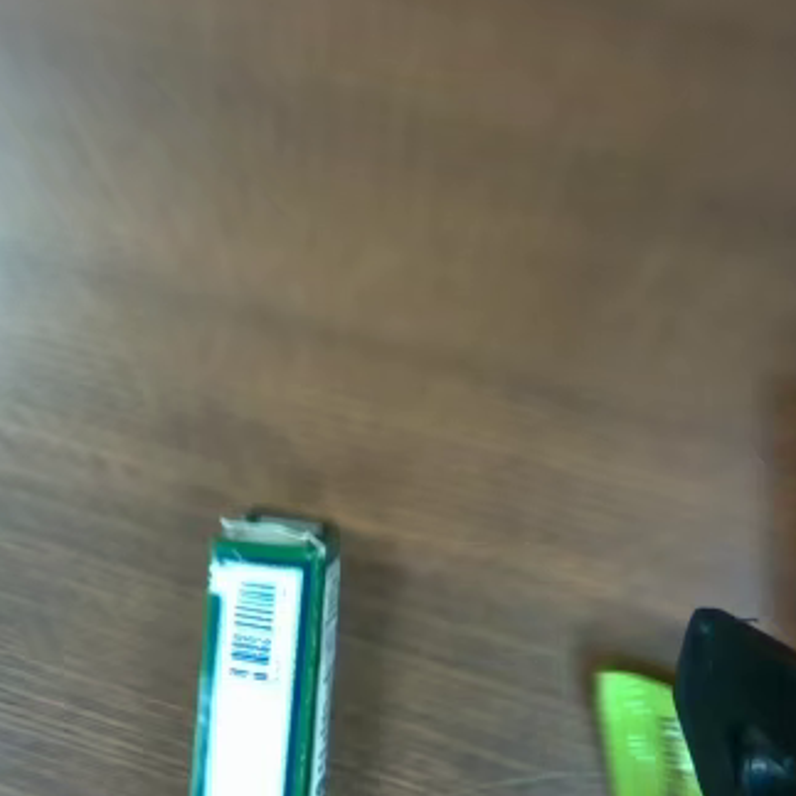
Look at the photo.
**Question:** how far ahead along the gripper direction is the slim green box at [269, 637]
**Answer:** Roughly 0.062 meters ahead of the tips.

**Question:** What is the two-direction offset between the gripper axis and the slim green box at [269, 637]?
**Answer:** It's 0.005 meters to the left and 0.058 meters down in the gripper's frame.

